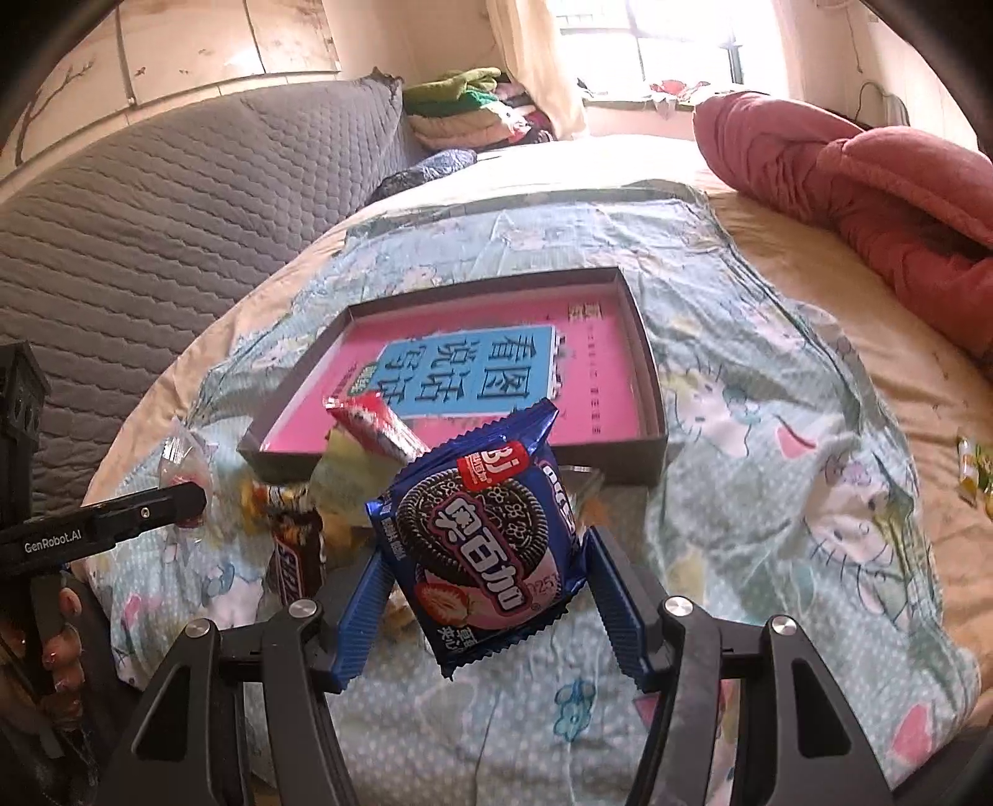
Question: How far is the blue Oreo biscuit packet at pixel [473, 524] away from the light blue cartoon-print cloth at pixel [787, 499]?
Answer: Approximately 17.3 centimeters.

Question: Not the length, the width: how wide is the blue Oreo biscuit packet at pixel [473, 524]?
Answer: Approximately 5.1 centimeters.

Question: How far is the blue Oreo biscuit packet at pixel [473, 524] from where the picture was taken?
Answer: Approximately 9.4 centimeters.

